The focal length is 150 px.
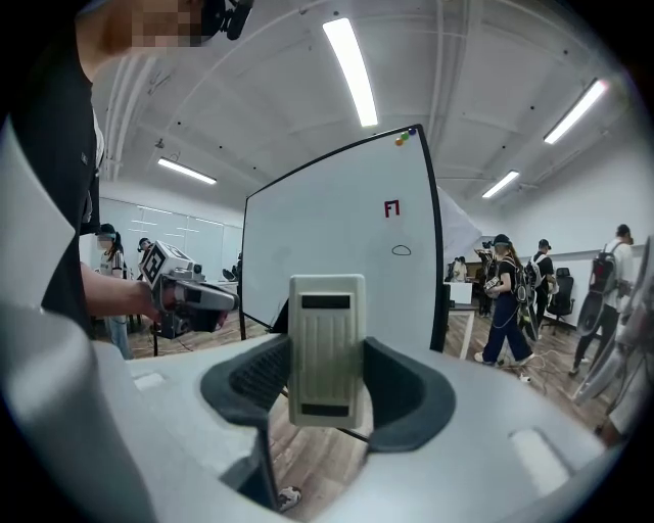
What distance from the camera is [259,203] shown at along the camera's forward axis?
3.423 ft

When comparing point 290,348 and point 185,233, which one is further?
point 185,233

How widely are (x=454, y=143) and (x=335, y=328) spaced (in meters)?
4.535

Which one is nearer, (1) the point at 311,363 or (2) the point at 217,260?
(1) the point at 311,363

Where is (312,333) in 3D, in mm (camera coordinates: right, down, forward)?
(-10, 49, 96)

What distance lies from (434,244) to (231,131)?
165.68 inches

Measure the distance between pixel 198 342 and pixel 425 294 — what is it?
312.9cm

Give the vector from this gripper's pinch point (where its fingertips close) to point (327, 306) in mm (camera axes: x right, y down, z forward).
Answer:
(7, -22, -7)

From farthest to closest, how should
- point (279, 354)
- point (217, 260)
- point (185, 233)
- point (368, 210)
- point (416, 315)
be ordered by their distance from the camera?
1. point (217, 260)
2. point (185, 233)
3. point (368, 210)
4. point (416, 315)
5. point (279, 354)

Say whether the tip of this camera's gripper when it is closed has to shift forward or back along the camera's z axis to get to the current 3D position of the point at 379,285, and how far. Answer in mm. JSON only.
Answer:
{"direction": "forward", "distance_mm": 418}

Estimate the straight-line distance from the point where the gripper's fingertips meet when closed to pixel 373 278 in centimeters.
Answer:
46.5

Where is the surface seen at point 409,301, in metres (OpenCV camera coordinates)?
(0.266, 0.138, 0.463)

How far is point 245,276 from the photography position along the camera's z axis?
1.093m

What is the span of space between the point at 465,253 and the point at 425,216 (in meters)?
0.183

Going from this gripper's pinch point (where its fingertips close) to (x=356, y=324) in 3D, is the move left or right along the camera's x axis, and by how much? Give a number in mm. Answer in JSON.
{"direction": "right", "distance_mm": 25}

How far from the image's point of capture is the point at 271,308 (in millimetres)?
884

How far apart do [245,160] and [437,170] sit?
5287 millimetres

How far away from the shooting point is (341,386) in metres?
0.085

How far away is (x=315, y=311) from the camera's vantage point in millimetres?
99

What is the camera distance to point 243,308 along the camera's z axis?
1.104 meters

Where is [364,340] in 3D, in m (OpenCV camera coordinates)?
(0.023, 0.052, 0.092)

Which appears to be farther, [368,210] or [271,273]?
[271,273]

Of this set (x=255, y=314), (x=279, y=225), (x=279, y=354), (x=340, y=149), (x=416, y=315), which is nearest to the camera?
(x=279, y=354)

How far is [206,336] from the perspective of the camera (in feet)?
7.186

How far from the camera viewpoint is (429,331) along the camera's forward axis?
0.416 meters

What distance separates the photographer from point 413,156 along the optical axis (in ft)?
1.532

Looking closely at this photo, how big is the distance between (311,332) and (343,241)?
54.2cm
